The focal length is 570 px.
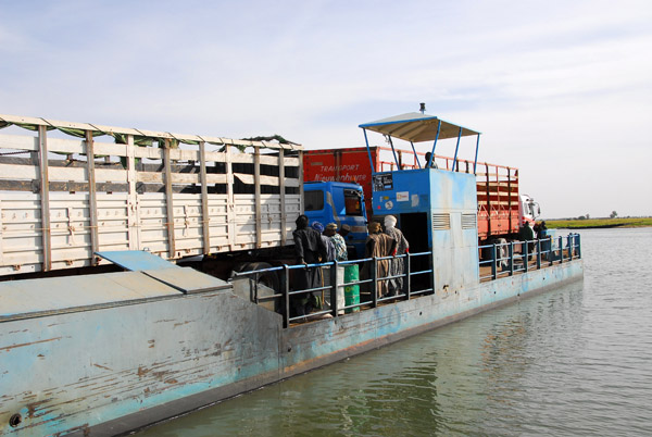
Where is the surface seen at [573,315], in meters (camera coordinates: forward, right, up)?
(13.88, 6.04, -2.38)

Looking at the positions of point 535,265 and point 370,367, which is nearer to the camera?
point 370,367

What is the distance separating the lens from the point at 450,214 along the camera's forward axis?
1238 centimetres

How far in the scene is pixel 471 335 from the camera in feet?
37.4

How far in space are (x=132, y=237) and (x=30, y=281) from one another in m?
2.39

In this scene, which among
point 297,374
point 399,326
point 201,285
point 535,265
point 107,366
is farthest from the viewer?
point 535,265

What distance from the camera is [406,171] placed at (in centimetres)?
1187

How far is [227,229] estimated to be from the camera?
9852mm

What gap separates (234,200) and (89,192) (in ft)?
9.42

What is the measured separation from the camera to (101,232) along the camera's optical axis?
7.74m

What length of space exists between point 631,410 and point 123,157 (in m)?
7.71

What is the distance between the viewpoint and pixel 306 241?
9.11 metres

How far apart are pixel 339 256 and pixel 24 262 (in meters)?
5.00

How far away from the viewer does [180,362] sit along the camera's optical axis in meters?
6.37

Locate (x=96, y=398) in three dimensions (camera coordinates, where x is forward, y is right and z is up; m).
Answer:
(5.51, -2.23, -1.74)

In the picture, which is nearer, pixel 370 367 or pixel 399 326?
pixel 370 367

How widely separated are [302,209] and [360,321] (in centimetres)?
306

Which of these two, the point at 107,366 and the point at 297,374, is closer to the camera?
the point at 107,366

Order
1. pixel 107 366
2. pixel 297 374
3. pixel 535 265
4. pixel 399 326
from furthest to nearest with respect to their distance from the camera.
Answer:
pixel 535 265 → pixel 399 326 → pixel 297 374 → pixel 107 366

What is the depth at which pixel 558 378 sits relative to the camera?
8.50 m

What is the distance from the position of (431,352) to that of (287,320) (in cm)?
324

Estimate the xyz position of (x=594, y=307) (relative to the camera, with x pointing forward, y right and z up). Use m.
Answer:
(15.24, 7.21, -2.38)

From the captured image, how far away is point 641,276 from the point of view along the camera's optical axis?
23.1 meters
